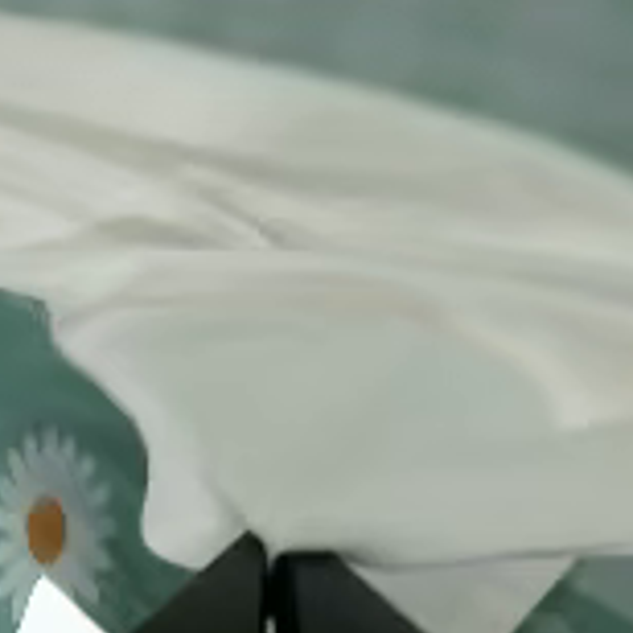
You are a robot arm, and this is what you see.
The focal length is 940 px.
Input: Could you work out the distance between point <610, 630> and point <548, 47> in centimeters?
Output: 22.3
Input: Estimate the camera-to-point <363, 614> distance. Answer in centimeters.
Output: 14.5
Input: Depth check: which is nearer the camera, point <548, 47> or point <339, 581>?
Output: point <339, 581>
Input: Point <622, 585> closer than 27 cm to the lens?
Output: nope
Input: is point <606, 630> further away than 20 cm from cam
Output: yep
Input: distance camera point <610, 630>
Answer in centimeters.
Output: 36.1
